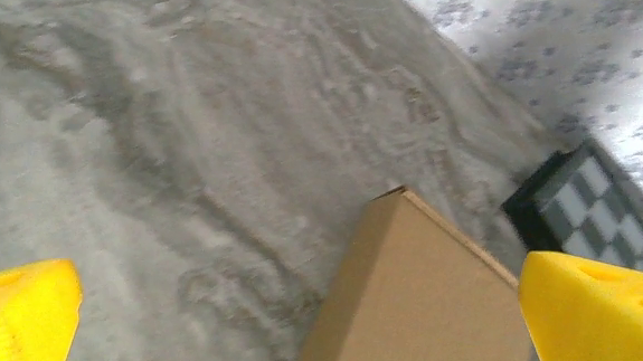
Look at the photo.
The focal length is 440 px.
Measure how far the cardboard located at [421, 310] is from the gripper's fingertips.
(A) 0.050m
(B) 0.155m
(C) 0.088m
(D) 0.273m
D
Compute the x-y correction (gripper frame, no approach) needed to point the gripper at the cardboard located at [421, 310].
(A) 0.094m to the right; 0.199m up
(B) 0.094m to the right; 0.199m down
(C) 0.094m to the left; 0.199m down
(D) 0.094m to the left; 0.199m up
B
